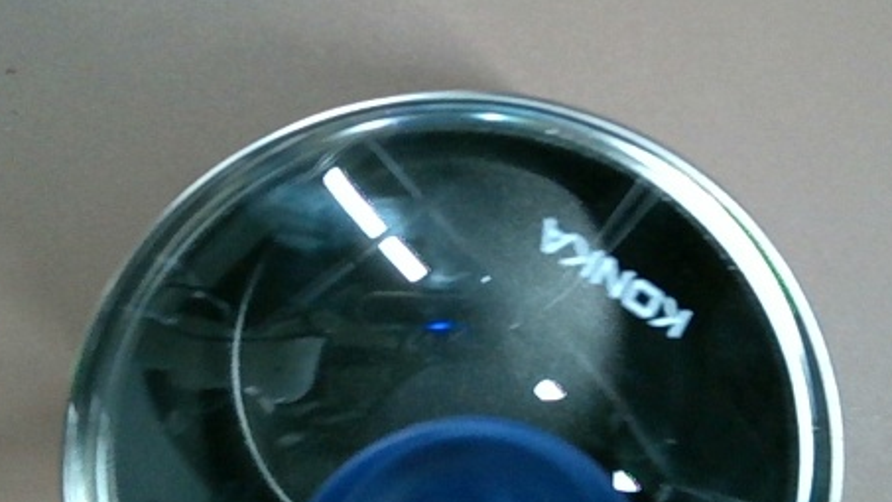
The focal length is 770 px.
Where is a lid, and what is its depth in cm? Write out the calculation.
Pixel: (410, 258)
Endpoints: (66, 466), (809, 314)
Apparent size = √((809 - 66)² + (466 - 314)²) = 758 px
True size ≈ 16.4 cm
Depth = focal length × true size / apparent size = 770 × 16.4 / 758 = 16.7 cm
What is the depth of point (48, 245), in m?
0.241
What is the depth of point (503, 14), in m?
0.239
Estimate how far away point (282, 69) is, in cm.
23.7
